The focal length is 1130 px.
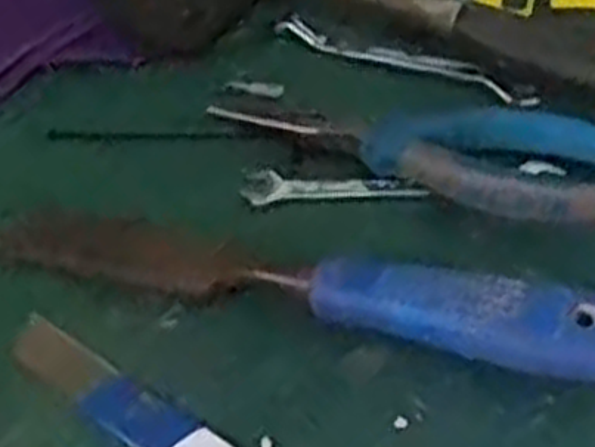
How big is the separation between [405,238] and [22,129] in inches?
6.43

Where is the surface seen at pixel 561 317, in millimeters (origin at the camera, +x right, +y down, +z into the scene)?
(83, 30, 353)

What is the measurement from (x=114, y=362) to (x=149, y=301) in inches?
1.08

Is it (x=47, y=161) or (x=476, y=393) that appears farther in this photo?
(x=47, y=161)

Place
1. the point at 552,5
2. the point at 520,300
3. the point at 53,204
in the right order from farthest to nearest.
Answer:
the point at 552,5 → the point at 53,204 → the point at 520,300

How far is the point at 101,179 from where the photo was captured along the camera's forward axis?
17.19 inches

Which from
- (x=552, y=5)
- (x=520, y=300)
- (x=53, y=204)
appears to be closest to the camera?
(x=520, y=300)

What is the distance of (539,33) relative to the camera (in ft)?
1.520

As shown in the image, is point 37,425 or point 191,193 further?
point 191,193

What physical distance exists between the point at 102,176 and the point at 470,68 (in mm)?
156

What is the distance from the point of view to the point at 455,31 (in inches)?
17.96

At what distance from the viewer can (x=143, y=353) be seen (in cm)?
37.9

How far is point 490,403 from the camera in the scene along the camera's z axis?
1.185 feet

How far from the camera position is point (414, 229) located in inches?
16.28

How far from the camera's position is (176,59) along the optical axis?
1.590 ft

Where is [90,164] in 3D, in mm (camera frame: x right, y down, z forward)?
(-80, -23, 443)

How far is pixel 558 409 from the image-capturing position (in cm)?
35.7

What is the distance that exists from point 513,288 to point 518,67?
0.128m

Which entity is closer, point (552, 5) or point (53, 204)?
point (53, 204)

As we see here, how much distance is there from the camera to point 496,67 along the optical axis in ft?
1.509

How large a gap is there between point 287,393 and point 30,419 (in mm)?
83

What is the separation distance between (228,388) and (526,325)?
9.9 centimetres

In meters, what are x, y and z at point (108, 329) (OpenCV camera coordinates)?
(-0.065, 0.036, 0.386)
